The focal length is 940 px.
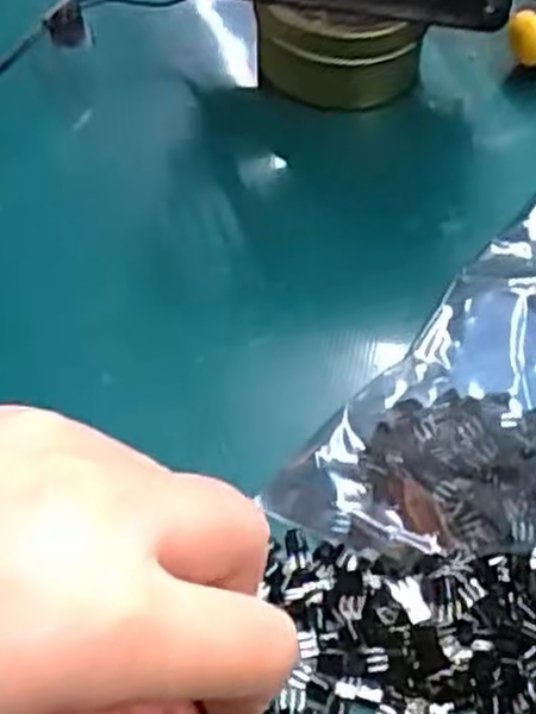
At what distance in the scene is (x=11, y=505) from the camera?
0.163 meters

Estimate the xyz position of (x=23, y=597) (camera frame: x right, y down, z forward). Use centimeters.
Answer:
(-4.0, 4.0, 15.3)

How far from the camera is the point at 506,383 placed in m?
0.290

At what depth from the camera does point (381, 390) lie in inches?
11.05

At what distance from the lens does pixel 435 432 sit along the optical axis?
26.8 cm

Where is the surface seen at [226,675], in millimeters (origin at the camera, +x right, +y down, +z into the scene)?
(-8, 60, 172)

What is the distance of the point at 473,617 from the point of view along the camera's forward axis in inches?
9.09

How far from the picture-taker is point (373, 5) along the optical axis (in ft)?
1.182

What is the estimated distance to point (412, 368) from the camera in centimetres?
28.3

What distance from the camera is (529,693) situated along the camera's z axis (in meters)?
0.221

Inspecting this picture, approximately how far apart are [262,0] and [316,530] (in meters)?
0.201

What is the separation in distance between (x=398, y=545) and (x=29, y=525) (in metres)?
0.121

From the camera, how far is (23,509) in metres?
0.163

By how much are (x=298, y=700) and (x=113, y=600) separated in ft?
0.303

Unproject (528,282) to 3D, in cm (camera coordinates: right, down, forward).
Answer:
(8.1, -2.3, 29.3)

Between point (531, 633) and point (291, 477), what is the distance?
79mm
